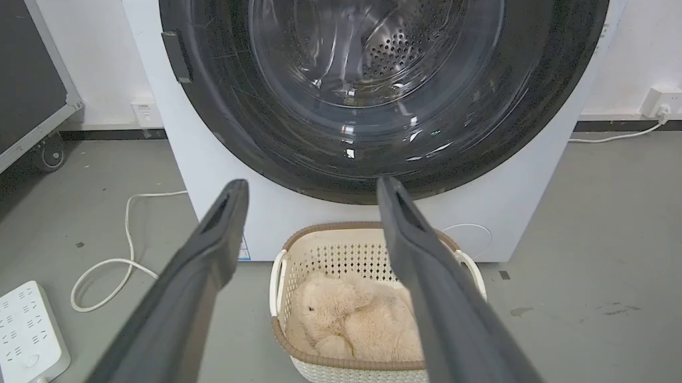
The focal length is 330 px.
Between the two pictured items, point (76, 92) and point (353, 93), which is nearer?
point (353, 93)

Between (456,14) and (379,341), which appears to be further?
(379,341)

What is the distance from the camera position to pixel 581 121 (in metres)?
1.059

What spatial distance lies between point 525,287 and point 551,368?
15.6 cm

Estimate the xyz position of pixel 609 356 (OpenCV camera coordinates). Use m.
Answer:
(0.453, 0.278, 0.570)

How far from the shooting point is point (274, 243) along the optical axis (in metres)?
0.641

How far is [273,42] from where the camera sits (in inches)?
16.43

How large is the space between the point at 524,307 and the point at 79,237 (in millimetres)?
1019

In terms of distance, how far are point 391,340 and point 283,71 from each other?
0.415 meters

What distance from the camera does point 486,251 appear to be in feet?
2.156

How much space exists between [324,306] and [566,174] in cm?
81.3

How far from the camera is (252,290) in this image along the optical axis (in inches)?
26.14

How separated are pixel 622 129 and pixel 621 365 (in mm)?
855

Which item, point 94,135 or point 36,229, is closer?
point 36,229

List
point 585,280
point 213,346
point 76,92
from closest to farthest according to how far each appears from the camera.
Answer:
1. point 213,346
2. point 585,280
3. point 76,92

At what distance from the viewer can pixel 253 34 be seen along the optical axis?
1.309 feet

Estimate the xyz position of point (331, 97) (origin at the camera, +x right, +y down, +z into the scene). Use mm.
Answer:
(-15, -141, 481)

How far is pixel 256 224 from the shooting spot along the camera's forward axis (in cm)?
60.4

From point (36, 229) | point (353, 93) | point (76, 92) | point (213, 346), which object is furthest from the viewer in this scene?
point (76, 92)

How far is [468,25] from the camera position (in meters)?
0.407

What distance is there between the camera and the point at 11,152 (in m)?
0.798

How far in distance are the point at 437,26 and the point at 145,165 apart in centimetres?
96.9

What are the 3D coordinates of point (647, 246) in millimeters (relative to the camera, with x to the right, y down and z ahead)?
(680, 123, 742)
